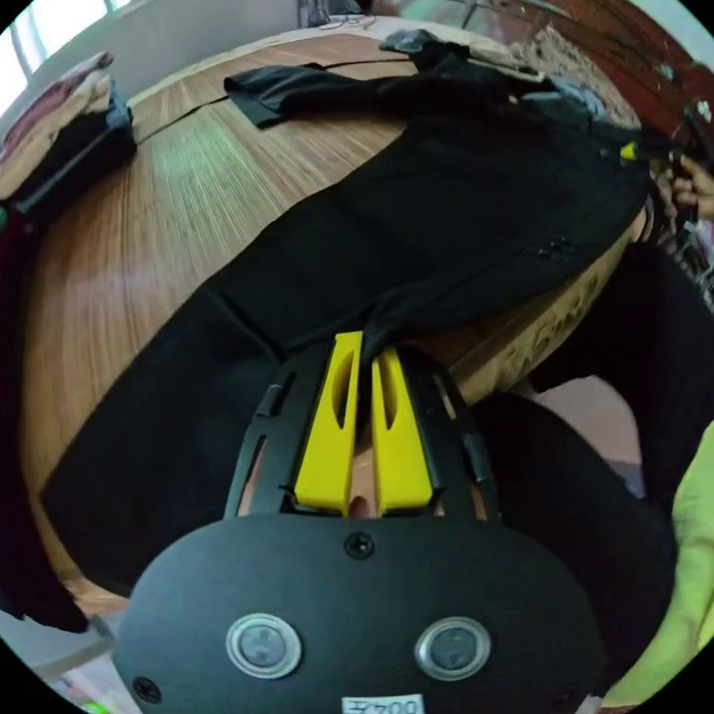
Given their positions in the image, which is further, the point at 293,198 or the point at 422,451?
the point at 293,198

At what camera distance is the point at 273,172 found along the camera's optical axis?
0.328 meters

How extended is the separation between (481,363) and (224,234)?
0.341 m

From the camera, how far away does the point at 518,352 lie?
0.840ft

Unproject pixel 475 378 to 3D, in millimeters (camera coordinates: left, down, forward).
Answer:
(-115, 22, 239)

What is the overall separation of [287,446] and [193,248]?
1.103 feet

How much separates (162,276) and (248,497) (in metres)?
0.341

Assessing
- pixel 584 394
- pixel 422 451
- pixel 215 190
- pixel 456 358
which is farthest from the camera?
pixel 584 394

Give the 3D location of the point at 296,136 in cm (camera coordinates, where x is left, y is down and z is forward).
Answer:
(11.1, -39.1, 36.1)

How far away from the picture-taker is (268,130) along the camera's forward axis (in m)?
0.374

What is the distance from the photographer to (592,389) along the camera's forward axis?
91.6cm

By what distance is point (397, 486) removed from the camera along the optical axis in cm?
6.6

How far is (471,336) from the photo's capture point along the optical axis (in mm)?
241

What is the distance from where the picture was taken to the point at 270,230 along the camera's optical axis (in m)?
0.286

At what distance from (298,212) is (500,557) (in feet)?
1.161

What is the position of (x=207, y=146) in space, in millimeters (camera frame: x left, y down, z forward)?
(306, -416, 371)

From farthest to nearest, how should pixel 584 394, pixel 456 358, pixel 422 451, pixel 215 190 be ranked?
pixel 584 394 > pixel 215 190 > pixel 456 358 > pixel 422 451

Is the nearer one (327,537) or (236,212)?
(327,537)

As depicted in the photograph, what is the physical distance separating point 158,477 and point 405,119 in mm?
670

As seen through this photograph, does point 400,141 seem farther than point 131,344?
Yes

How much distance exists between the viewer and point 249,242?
0.286m

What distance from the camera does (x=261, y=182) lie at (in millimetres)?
323

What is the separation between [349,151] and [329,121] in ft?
0.435
